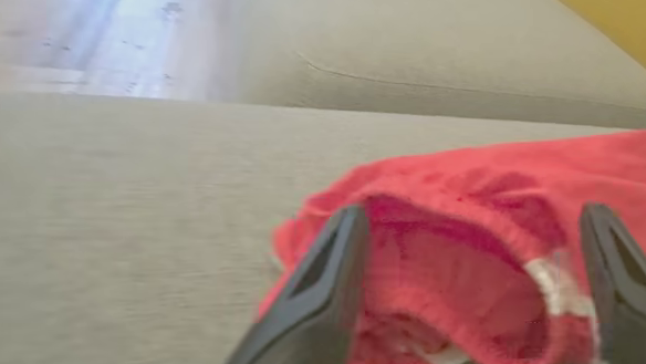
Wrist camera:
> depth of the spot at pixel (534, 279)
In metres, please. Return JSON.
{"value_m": 0.171}
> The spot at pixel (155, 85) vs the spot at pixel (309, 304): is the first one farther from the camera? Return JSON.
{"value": true}
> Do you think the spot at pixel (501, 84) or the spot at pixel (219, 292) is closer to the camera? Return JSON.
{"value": "spot at pixel (219, 292)"}
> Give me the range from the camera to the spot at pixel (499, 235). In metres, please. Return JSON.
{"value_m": 0.172}
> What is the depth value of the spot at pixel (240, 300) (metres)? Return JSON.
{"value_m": 0.223}
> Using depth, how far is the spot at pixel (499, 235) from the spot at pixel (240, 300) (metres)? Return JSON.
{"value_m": 0.105}
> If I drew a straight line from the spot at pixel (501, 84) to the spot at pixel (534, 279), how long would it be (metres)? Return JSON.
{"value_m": 0.444}
